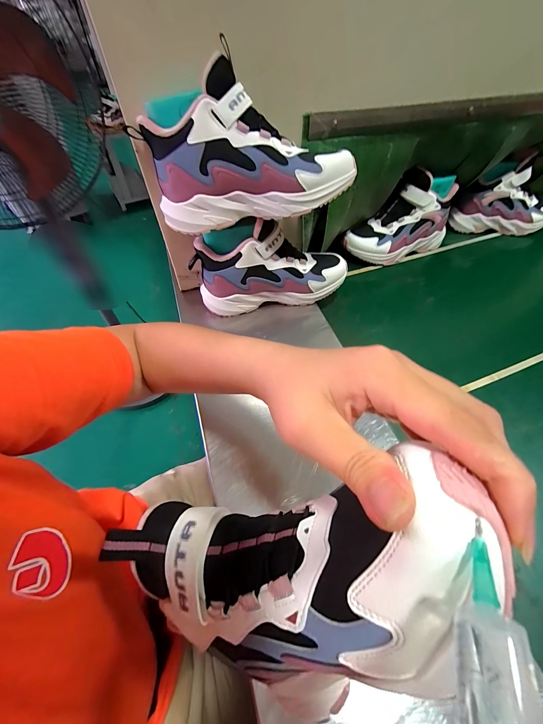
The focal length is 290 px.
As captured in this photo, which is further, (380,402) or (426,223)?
(426,223)

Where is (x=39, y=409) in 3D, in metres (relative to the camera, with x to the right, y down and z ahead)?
(-0.158, 0.032, 0.201)

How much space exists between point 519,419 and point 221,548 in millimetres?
466

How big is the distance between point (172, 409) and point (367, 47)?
3.907 feet

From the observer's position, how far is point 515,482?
0.325 feet

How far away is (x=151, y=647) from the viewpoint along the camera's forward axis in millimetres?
269

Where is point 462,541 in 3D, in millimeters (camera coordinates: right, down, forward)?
(64, 60, 97)

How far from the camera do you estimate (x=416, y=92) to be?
48.0 centimetres

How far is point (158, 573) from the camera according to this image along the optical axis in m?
0.181

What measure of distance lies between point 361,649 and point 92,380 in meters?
0.234

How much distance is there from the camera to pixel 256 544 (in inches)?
6.34

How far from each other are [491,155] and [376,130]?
276mm

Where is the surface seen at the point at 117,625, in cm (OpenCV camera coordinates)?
(-11.8, 20.1, 22.8)

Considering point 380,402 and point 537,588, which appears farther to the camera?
point 537,588

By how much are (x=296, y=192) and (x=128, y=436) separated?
3.813ft

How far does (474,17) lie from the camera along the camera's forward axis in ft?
1.260

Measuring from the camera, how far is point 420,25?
1.191 feet

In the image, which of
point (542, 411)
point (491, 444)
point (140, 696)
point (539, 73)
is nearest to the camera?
point (491, 444)

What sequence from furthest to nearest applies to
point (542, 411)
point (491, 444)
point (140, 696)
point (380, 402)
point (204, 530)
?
1. point (542, 411)
2. point (140, 696)
3. point (204, 530)
4. point (380, 402)
5. point (491, 444)

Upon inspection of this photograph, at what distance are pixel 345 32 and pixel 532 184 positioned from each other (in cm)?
61.8

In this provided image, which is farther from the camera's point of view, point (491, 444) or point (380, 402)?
point (380, 402)

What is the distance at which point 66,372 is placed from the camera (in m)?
0.217

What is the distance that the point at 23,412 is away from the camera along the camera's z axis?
19.3 centimetres
